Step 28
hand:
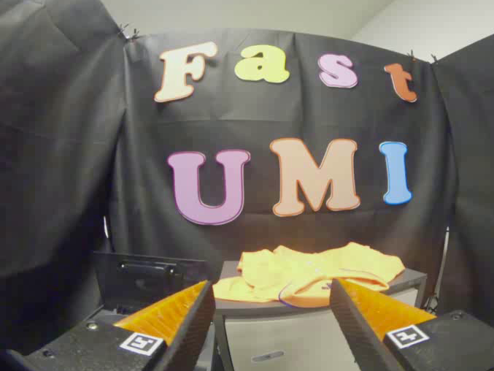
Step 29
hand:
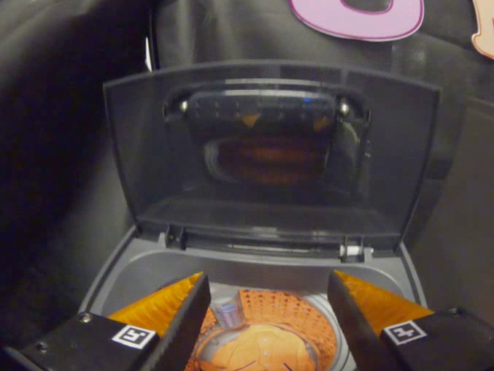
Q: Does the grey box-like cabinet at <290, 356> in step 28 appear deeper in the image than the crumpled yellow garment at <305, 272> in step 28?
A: no
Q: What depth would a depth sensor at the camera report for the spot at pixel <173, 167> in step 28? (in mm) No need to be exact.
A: Roughly 849 mm.
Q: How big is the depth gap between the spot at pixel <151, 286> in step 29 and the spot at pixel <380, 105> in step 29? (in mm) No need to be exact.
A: Looks like 85 mm.
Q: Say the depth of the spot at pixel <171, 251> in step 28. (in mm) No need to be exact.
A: Somewhere near 828 mm.
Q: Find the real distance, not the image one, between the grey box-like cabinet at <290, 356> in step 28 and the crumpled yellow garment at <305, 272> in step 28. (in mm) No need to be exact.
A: It's about 184 mm.
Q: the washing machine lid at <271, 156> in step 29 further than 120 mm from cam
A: yes
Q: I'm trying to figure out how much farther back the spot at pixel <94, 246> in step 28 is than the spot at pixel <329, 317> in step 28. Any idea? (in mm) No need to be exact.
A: Depth difference is 410 mm.
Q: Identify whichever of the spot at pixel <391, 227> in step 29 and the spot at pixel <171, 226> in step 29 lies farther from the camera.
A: The spot at pixel <171, 226> in step 29, it's more distant.
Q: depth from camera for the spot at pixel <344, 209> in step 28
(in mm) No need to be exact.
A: Roughly 829 mm from the viewpoint.
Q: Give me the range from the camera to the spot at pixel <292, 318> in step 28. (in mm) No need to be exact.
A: Close to 300 mm.
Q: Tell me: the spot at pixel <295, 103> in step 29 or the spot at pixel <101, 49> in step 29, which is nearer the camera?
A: The closer one is the spot at pixel <295, 103> in step 29.
